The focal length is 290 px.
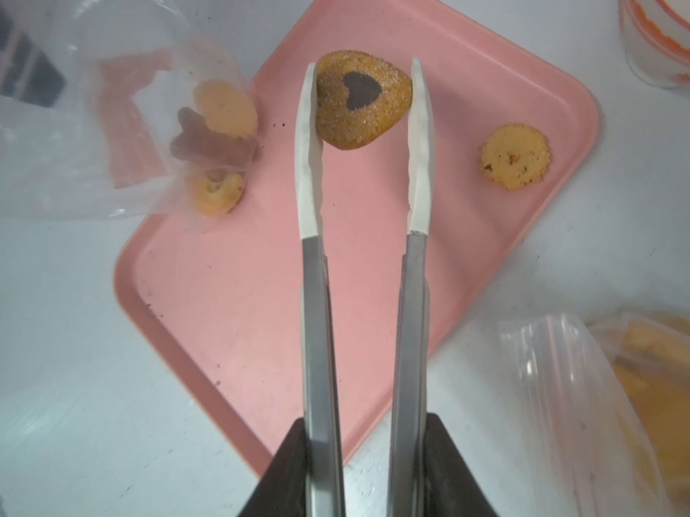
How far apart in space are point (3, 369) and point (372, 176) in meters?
0.334

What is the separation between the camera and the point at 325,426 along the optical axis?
75 mm

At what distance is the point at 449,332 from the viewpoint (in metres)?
0.181

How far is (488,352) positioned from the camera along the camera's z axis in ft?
0.575

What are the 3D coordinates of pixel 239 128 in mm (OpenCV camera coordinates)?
(-81, -93, 226)

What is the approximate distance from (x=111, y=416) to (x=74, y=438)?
0.035m

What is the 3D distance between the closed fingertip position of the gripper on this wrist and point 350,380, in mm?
93

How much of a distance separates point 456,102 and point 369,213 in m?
0.098

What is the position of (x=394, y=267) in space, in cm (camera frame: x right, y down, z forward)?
(3.4, 0.6, 19.5)

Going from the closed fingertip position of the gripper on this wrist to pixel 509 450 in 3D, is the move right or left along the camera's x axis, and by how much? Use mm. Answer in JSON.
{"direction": "right", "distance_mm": 89}

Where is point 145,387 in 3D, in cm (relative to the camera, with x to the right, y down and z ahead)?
(-14.8, 9.0, 21.1)

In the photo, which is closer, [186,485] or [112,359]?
[186,485]

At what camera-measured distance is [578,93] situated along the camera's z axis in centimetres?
19.2

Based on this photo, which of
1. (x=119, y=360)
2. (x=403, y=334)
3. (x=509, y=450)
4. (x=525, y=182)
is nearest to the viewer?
(x=403, y=334)

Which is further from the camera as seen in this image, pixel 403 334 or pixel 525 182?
pixel 525 182

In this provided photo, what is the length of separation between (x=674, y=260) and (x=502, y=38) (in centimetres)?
17.2

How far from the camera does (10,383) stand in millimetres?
232

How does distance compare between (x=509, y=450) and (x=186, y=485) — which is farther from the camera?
(x=186, y=485)

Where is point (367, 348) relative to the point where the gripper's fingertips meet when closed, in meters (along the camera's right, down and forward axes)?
(0.010, 0.001, 0.094)

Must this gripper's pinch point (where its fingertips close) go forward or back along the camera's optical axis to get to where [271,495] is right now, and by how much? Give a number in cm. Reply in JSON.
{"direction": "back", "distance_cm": 3.2}

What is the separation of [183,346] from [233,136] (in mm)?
151

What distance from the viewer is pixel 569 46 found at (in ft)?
0.684

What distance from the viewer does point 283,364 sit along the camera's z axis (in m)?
0.194

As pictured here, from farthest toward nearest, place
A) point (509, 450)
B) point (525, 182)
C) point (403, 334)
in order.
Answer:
point (525, 182) → point (509, 450) → point (403, 334)

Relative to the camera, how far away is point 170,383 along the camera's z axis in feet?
0.681

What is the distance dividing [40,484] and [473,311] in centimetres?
33.6

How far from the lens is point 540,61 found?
199 mm
